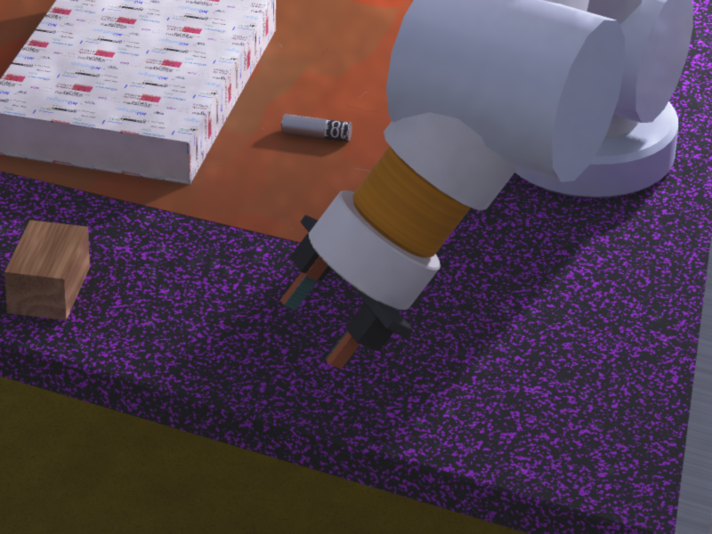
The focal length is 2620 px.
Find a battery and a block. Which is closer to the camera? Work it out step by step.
Battery: pixel (316, 127), depth ≈ 190.5 cm
Block: pixel (47, 270), depth ≈ 171.1 cm
Compare the depths: 171.1 < 190.5
Closer: block
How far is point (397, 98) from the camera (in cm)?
150.7
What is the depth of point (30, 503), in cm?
295.7
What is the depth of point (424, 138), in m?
1.502
